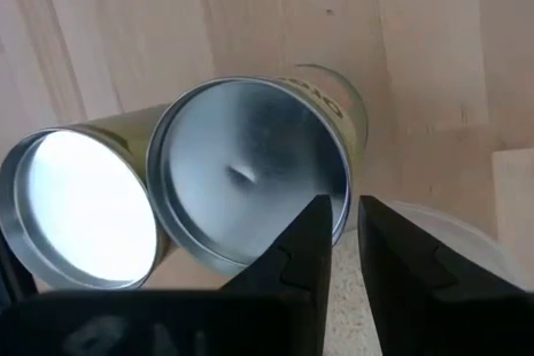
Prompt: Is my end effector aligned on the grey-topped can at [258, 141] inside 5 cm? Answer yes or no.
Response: yes

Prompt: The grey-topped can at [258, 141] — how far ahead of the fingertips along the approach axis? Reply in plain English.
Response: The grey-topped can at [258, 141]: 1.5 cm.

